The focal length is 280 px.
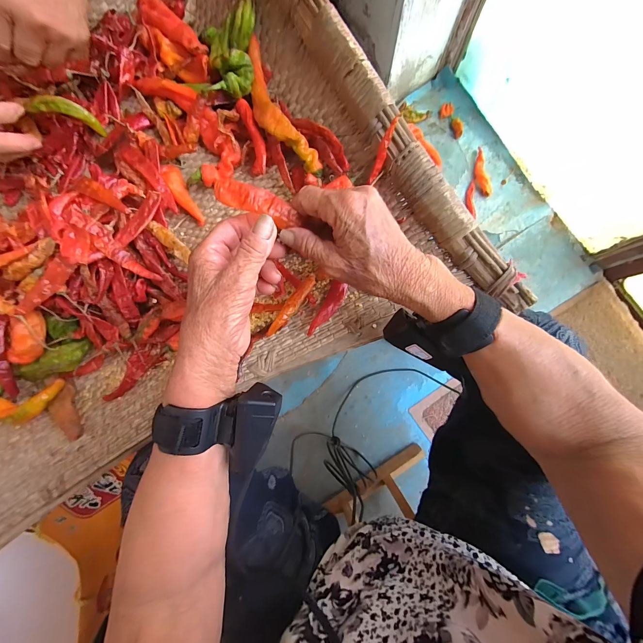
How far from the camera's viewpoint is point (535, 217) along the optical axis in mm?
753

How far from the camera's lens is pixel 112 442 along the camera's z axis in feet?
1.00

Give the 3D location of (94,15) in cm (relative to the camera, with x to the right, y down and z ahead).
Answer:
(-30.5, -41.1, 38.0)

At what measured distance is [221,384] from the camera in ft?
0.73

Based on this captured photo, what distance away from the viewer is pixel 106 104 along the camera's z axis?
36.9cm

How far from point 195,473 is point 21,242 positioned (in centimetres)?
29.7

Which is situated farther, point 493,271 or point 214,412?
point 493,271

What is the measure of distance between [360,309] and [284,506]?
0.888 ft

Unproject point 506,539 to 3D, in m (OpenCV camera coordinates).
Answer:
(0.192, 0.227, 0.295)

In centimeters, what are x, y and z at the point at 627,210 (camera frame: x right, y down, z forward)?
(70.4, -25.5, 65.2)

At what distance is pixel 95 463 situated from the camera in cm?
29.7

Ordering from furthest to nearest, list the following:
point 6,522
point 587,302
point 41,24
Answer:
point 587,302, point 6,522, point 41,24

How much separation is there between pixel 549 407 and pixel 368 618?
0.23m

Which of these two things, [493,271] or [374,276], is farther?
[493,271]

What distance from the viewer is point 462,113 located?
2.595 feet

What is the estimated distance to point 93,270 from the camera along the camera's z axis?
0.30 m

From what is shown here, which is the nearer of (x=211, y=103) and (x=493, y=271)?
(x=493, y=271)

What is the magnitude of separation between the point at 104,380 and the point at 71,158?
294 millimetres

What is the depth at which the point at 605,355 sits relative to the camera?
674mm

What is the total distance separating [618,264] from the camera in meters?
0.68

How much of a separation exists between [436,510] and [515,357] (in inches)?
10.19

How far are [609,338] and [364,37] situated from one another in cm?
96.2

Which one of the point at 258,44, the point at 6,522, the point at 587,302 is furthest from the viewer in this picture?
the point at 587,302
